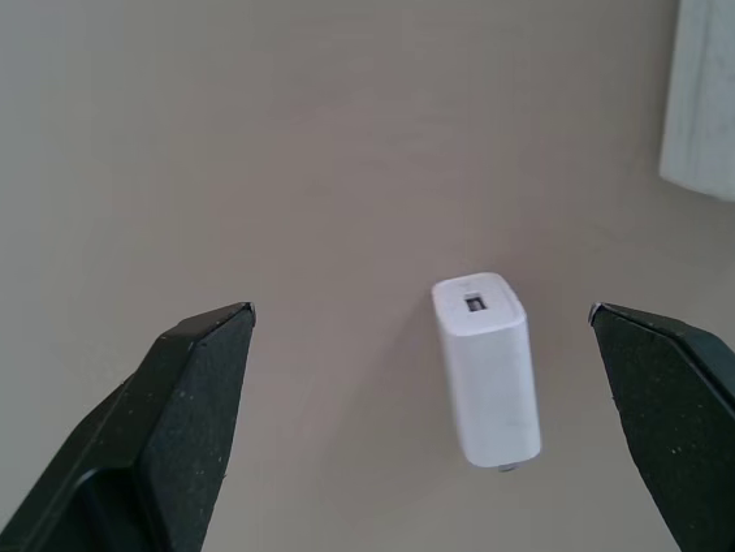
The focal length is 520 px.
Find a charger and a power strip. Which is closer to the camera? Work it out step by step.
Charger: pixel (487, 370), depth: about 14.1 cm
Power strip: pixel (731, 85), depth: about 11.9 cm
Comparison: 11.9 < 14.1
Closer to the camera: power strip
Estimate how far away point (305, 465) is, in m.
0.209
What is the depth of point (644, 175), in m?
0.161
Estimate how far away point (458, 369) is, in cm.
14.2
